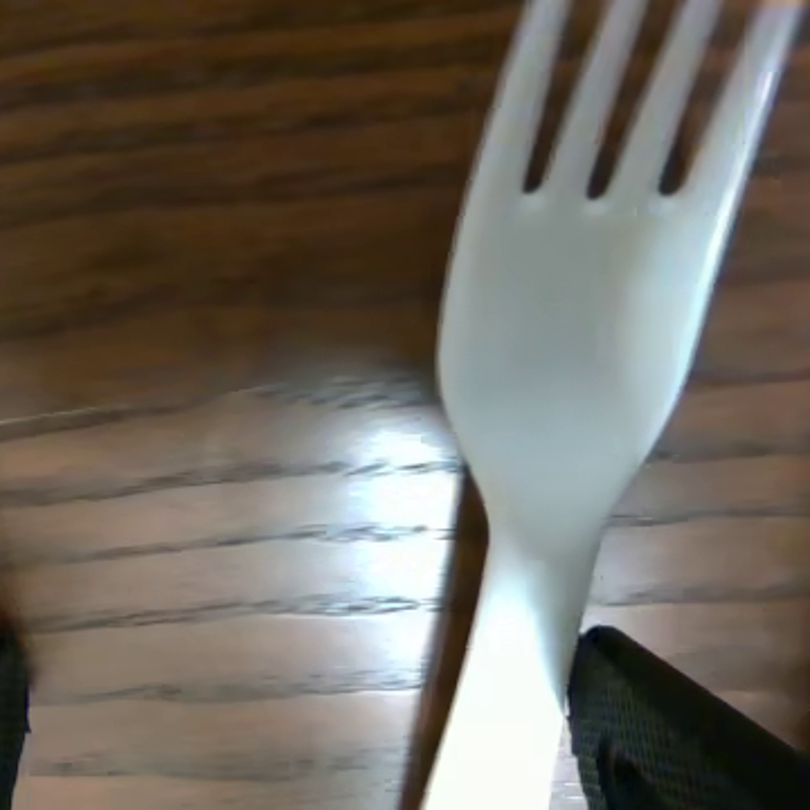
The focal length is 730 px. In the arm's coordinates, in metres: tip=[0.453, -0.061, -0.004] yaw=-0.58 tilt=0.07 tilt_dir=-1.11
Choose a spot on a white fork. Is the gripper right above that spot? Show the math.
White fork: pixel (581, 385)
Spot straight below the gripper: (310, 631)
Gap right in the picture ≈ 0.030 m
Gap up in the picture ≈ 0.038 m
Picture right, in the arm's axes = (cos(yaw), sin(yaw)) = (cos(-0.58), sin(-0.58)) = (0.836, -0.548)
Picture up, in the arm's axes = (-sin(yaw), cos(yaw)) = (0.548, 0.836)
Move = gap right × picture right + gap up × picture up = 0.030 × (0.836, -0.548) + 0.038 × (0.548, 0.836) = (0.046, 0.015) m
New position = tip + move = (0.453, -0.061) + (0.046, 0.015) = (0.499, -0.046) m
Distance to move = √(0.046² + 0.015²) = 0.048 m
Lined up (within 0.02 m)? 0.048 ≥ 0.02, so no
